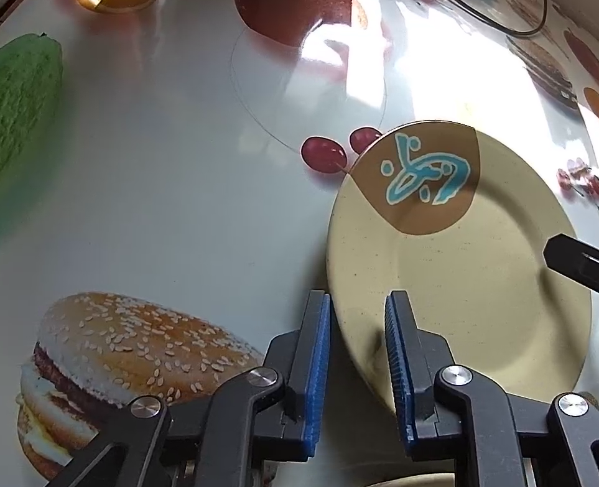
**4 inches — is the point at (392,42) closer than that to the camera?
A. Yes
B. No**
B. No

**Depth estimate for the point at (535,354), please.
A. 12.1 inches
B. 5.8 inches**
B. 5.8 inches

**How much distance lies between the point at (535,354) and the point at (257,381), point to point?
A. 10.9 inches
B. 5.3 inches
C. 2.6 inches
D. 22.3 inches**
B. 5.3 inches

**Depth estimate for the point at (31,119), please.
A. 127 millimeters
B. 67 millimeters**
A. 127 millimeters

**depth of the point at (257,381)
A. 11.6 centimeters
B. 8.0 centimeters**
B. 8.0 centimeters

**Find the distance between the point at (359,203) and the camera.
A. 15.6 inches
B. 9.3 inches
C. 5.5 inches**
C. 5.5 inches

